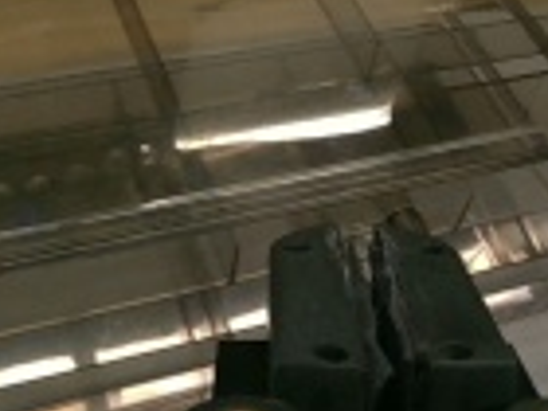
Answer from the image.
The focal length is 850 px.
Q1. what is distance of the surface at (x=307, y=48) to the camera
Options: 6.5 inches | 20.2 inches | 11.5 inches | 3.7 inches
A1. 11.5 inches

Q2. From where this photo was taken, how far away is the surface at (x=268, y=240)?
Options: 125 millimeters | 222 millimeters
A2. 222 millimeters

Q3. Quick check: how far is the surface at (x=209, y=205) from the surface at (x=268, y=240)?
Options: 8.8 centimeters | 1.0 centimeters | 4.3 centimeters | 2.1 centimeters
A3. 2.1 centimeters

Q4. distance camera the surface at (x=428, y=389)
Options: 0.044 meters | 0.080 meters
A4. 0.080 meters

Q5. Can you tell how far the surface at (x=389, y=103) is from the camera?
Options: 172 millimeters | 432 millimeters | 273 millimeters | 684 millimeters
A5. 273 millimeters

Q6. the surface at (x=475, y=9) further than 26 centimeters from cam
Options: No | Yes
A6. Yes

